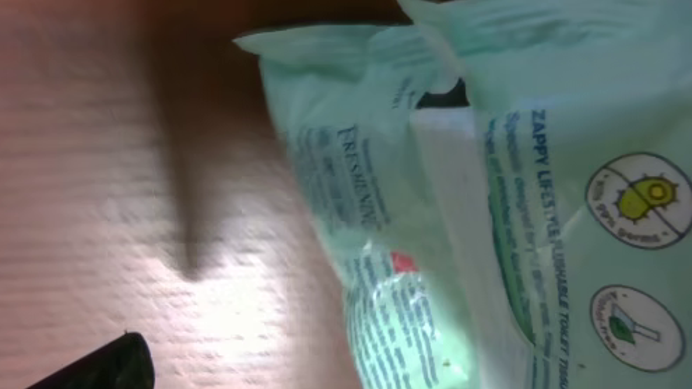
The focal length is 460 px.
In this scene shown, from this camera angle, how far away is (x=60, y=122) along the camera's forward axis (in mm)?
100

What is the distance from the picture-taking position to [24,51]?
95mm

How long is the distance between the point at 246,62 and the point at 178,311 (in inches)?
2.61

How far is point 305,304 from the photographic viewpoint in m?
0.122

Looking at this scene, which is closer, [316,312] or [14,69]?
[14,69]

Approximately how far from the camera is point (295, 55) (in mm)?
96

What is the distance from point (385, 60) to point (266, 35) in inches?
0.99

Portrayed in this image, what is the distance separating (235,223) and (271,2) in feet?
0.167

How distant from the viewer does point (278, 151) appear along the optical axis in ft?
0.348

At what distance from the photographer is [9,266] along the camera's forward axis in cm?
11.2

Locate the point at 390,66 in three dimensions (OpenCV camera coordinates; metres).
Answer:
(0.010, -0.027, 0.095)

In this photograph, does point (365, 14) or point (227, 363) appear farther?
point (227, 363)

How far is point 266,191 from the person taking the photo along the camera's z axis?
4.30 inches

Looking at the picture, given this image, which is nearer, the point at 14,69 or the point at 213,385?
the point at 14,69

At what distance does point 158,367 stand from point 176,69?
3.17 inches

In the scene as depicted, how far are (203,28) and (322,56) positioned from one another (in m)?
0.025

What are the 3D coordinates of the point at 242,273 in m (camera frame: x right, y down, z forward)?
(-0.026, 0.020, 0.117)

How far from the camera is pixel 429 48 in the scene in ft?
0.306

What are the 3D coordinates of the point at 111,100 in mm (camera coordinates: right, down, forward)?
(-50, -20, 99)

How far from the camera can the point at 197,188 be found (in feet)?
0.353

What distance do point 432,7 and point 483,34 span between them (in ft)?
0.039
